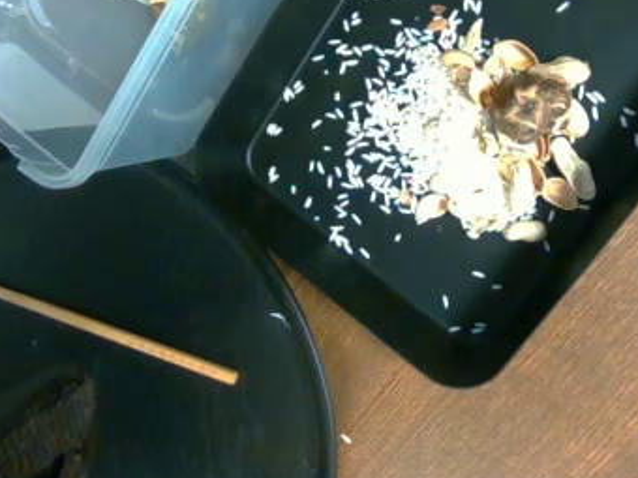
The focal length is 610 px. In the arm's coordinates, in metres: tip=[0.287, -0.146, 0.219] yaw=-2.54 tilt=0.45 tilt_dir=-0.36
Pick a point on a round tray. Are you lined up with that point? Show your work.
Round tray: at (119, 248)
Where the gripper would land: (500, 217)
Error right in the image ≈ -0.231 m
Error up in the image ≈ -0.028 m
Image right, in the arm's axes = (cos(yaw), sin(yaw)) = (cos(-2.54), sin(-2.54)) = (-0.824, -0.566)
Image up, in the arm's axes = (-sin(yaw), cos(yaw)) = (0.566, -0.824)
Move = error right · image right + error up · image up = -0.231 · (-0.824, -0.566) + (-0.028) · (0.566, -0.824) = (0.174, 0.154) m
New position = tip + move = (0.287, -0.146) + (0.174, 0.154) = (0.461, 0.008) m
Length of the move = √(0.174² + 0.154²) = 0.232 m
Lined up (within 0.02 m)? 0.232 ≥ 0.02, so no
